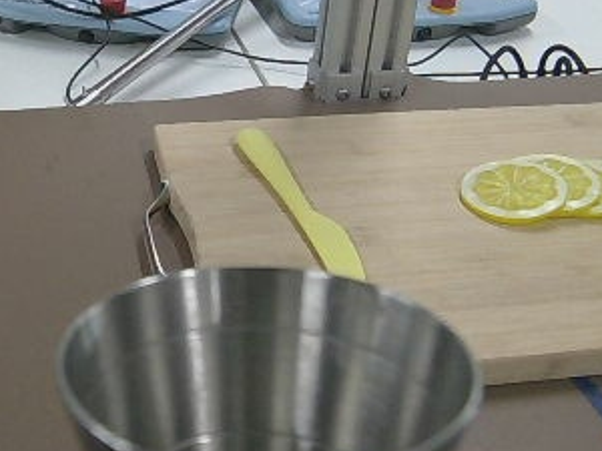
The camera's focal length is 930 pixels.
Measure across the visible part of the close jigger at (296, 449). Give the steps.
Real span ≈ 4.1 cm
Edges: (85, 449), (452, 449)
Span in pixels = 452 − 85 = 367 px
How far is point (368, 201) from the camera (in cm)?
53.5
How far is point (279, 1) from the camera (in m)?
1.060
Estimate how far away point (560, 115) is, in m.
0.636
